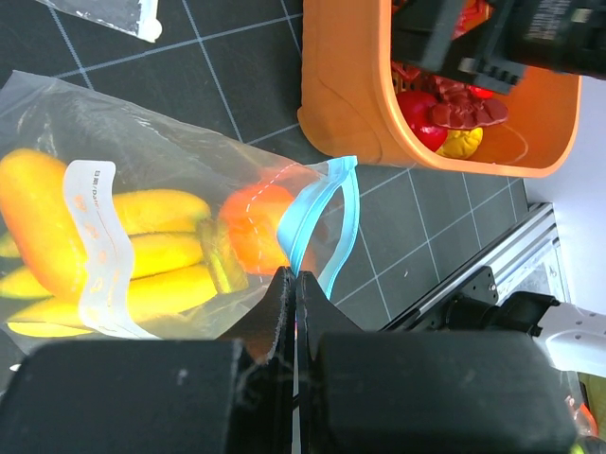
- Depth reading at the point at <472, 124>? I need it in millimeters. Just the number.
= 380
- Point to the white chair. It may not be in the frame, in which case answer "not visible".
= not visible
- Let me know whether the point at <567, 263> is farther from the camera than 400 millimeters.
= Yes
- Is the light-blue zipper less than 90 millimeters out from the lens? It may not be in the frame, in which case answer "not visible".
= No
